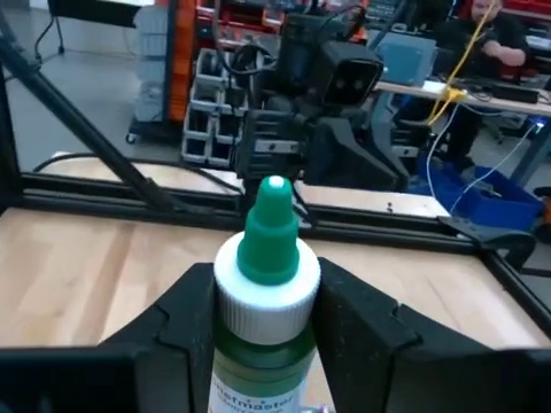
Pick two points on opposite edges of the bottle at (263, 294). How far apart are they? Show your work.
True size ≈ 2.3 cm
Opposite edges: (218, 293), (314, 297)
Apparent size = √((314 − 218)² + (297 − 293)²) = 96 px
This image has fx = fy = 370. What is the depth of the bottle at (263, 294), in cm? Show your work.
Distance from the camera = focal length × true size / apparent size = 370 × 2.3 / 96 = 8.9 cm
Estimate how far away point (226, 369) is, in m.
0.097
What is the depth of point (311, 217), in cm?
56.3
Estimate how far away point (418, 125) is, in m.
0.349
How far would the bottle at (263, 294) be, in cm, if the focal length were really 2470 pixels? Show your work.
Distance from the camera = focal length × true size / apparent size = 2470 × 2.3 / 96 = 59.2 cm
